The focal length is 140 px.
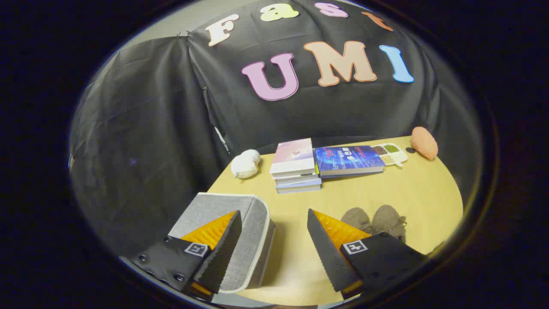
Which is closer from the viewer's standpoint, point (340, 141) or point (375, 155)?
point (375, 155)

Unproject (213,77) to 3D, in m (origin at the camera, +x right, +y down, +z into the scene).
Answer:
(-0.448, -0.658, 0.734)

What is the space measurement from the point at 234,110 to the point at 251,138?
10.35 inches

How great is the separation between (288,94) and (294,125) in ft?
0.77

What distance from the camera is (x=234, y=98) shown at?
2.716 feet

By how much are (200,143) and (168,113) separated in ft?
1.04

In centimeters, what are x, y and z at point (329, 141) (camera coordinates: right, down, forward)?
(33.6, -14.0, 87.8)

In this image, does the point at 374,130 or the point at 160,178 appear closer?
the point at 160,178

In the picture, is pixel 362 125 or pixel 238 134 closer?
pixel 362 125

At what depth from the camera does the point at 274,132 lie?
3.039 feet

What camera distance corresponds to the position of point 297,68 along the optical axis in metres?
0.64

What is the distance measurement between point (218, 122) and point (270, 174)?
61.8 cm

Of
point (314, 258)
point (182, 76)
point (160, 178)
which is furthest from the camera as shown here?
point (182, 76)

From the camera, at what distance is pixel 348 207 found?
0.38 m

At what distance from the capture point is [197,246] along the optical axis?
0.06m

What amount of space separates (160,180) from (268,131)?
0.75 meters

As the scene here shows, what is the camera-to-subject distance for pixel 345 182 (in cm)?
47.9

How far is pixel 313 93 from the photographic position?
718mm

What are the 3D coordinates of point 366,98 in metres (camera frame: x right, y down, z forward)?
(0.523, -0.425, 0.638)

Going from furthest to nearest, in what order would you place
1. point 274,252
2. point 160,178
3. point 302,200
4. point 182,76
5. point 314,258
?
point 182,76
point 160,178
point 302,200
point 274,252
point 314,258

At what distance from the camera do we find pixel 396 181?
0.38 metres

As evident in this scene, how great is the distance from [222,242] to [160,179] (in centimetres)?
72.6

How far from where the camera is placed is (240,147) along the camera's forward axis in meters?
1.04
